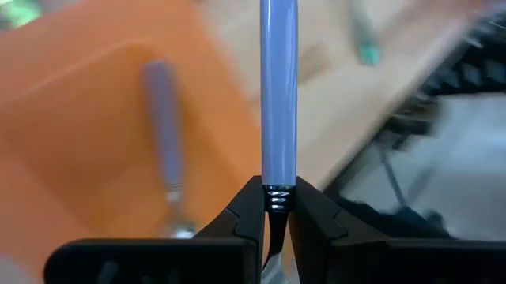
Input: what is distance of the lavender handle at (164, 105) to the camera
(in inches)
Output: About 7.4 inches
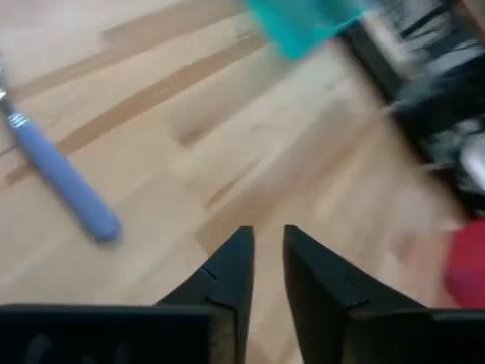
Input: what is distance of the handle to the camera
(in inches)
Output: About 8.1 inches
